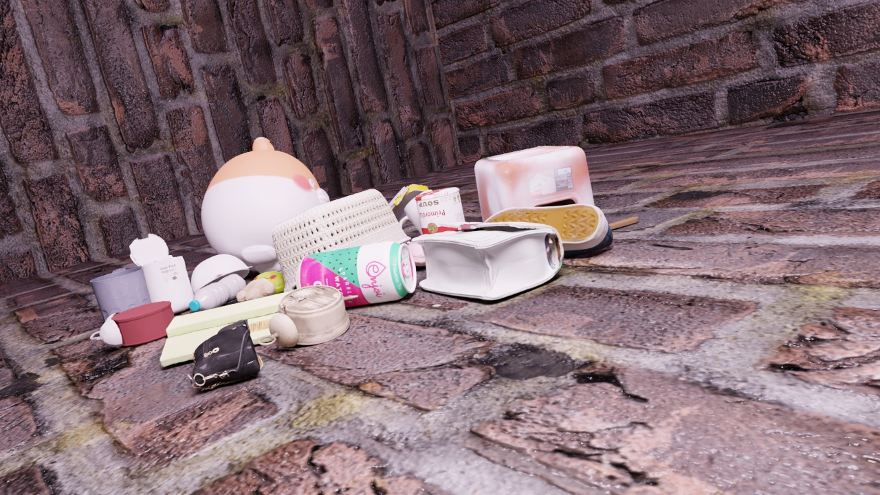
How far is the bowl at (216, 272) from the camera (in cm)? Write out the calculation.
Edges: (191, 284), (248, 265)
True span across the view ≈ 11.9 cm
Span in pixels = √((248 − 191)² + (284 − 265)²) = 60 px
Focal length ≈ 630 px
Depth = focal length × true span / span in pixels = 630 × 11.9 / 60 = 125.0 cm
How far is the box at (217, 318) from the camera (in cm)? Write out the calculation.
Edges: (160, 364), (287, 292)
True span across the view ≈ 20.7 cm
Span in pixels = √((287 − 160)² + (364 − 292)²) = 146 px
Depth = focal length × true span / span in pixels = 630 × 20.7 / 146 = 89.3 cm
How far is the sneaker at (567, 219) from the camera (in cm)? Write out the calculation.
Edges: (484, 221), (603, 213)
True span across the view ≈ 18.9 cm
Span in pixels = √((603 − 484)² + (221 − 213)²) = 119 px
Depth = focal length × true span / span in pixels = 630 × 18.9 / 119 = 100.1 cm
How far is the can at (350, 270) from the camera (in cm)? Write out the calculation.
Edges: (300, 285), (415, 267)
True span across the view ≈ 17.6 cm
Span in pixels = √((415 − 300)² + (285 − 267)²) = 116 px
Depth = focal length × true span / span in pixels = 630 × 17.6 / 116 = 95.6 cm
